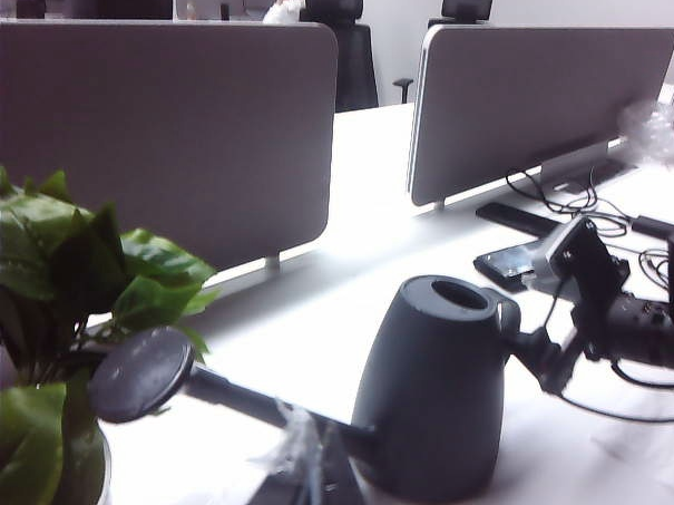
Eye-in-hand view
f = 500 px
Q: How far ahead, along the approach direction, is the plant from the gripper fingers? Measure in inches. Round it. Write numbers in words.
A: Eight inches.
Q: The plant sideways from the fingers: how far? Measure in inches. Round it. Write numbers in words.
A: Left by seven inches.
